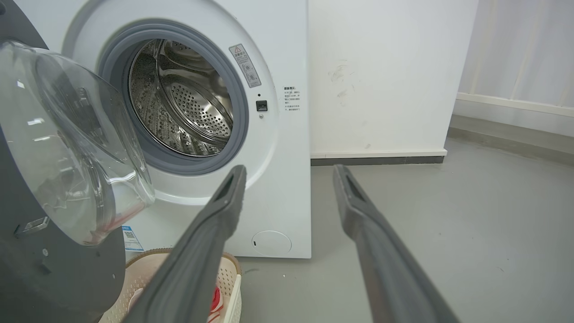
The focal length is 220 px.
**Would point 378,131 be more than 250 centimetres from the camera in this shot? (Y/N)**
N

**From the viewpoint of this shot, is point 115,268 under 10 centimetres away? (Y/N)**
N

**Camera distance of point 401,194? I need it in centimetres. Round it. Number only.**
93

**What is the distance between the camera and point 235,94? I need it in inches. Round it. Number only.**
18

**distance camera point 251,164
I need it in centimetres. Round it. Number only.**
53

